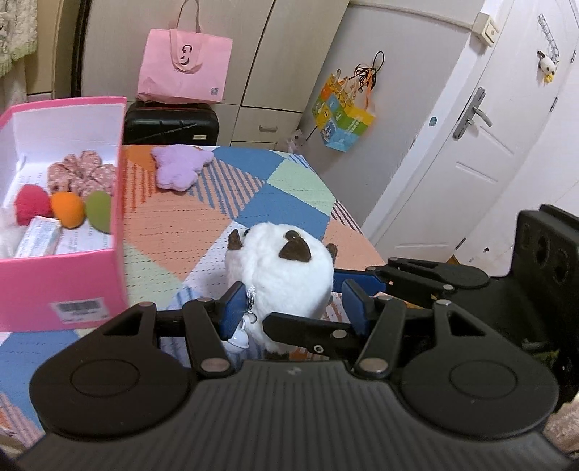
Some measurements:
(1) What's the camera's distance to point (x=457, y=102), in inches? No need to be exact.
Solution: ~28 inches.
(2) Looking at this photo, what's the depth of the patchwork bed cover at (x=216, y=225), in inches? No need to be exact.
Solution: ~14 inches.
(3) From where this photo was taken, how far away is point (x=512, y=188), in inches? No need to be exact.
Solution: ~47 inches.
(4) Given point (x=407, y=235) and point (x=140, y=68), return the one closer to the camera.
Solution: Point (x=140, y=68).
